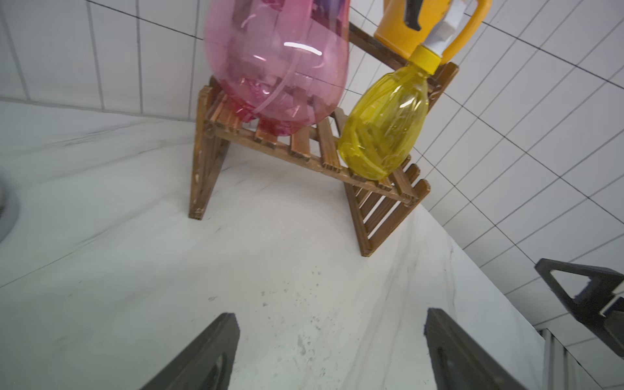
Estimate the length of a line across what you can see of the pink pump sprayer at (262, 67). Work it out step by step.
True size ≈ 12.6 cm
Edges: (210, 67), (346, 67)
Apparent size = 346 − 210 = 136 px
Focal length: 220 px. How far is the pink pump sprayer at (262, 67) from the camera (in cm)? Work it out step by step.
Distance = focal length × true size ÷ apparent size = 220 × 12.6 ÷ 136 = 20.4 cm
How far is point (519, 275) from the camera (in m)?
0.552
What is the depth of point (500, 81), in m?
0.539
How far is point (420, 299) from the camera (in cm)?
39.5
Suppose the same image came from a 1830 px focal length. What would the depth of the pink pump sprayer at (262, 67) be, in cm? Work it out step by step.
Distance = focal length × true size ÷ apparent size = 1830 × 12.6 ÷ 136 = 169.5 cm
